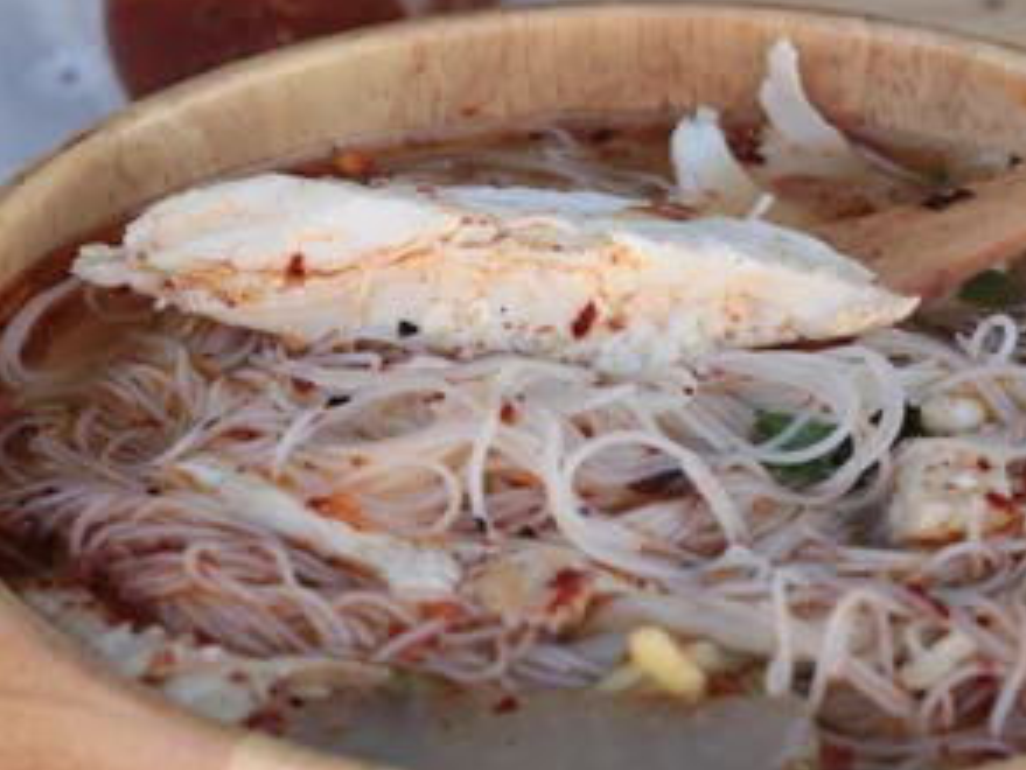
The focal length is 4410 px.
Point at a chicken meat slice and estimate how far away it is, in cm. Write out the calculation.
Position in the image: (488, 274)
Edge pixels: (89, 246), (915, 302)
Size in pixels = sqrt((915 - 89)**2 + (302 - 246)**2) = 828 px
Actual size ~ 8.4 cm
Distance from the camera = focal length * actual size / size in pixels = 4410 * 8.4 / 828 = 44.7 cm
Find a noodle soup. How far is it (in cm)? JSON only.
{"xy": [688, 495], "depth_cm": 43.1}
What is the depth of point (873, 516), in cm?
43.2
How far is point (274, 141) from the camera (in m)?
0.478
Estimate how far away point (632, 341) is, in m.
0.446
